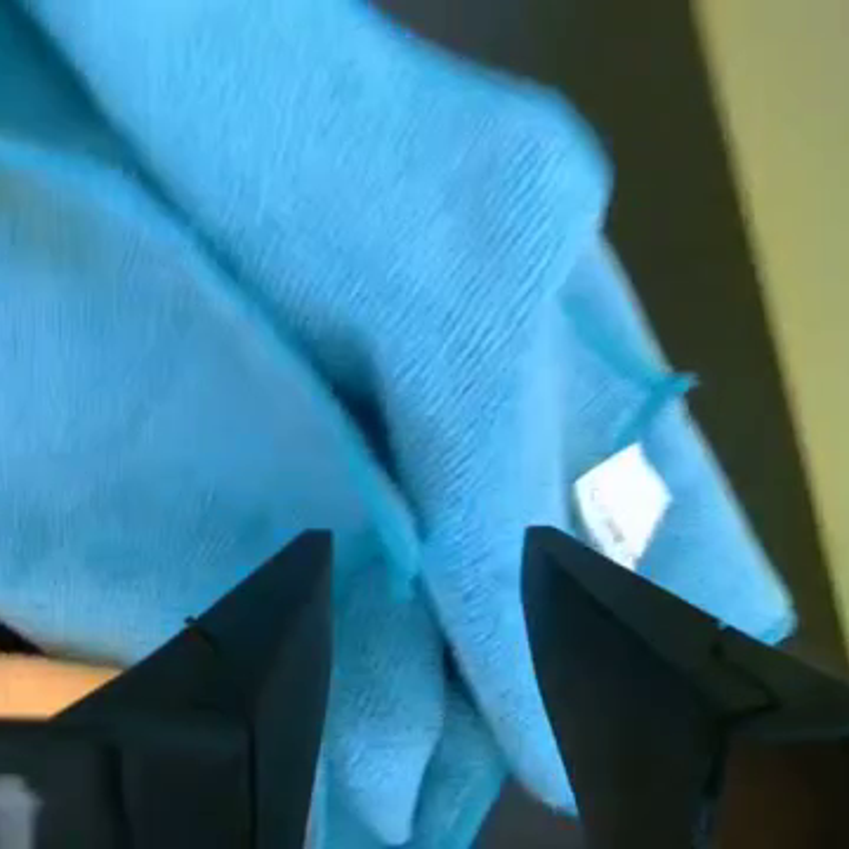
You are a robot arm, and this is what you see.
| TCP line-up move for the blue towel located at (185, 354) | 1.6 inches left; 0.8 inches up |
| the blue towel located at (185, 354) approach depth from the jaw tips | 1.5 inches |
